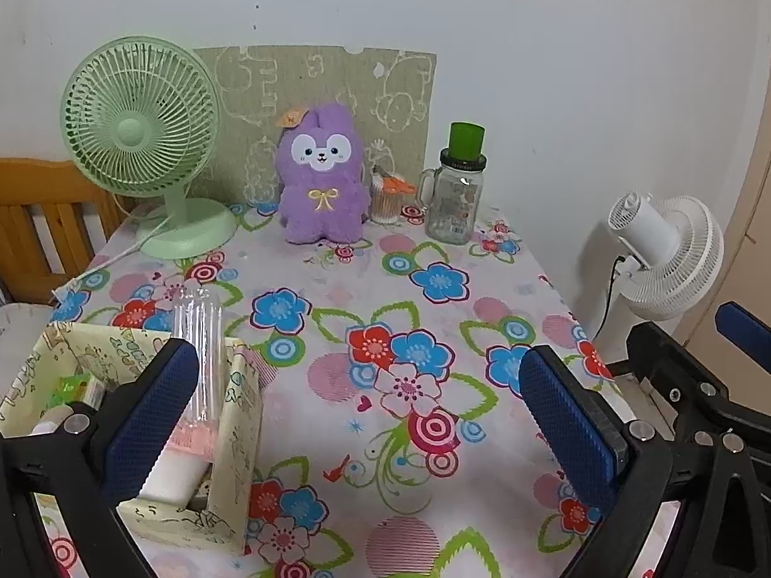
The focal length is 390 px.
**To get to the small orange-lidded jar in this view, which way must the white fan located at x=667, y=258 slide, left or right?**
Left

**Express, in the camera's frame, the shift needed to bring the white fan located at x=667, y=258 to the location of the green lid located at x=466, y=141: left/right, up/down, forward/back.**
Left 477 millimetres / up 186 millimetres / back 65 millimetres

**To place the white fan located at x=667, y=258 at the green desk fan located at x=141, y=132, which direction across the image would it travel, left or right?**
Left

